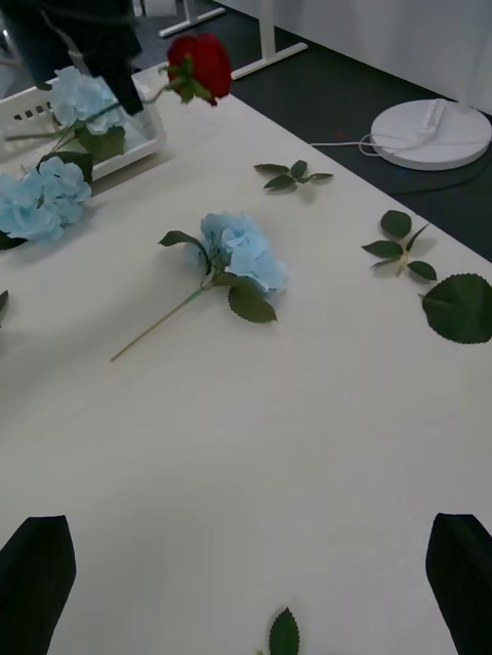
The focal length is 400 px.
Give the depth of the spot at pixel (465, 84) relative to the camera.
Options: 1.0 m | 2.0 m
2.0 m
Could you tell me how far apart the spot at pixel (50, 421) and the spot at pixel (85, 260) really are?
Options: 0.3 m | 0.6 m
0.3 m
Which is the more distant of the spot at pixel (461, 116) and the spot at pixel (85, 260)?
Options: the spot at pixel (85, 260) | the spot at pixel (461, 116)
the spot at pixel (461, 116)
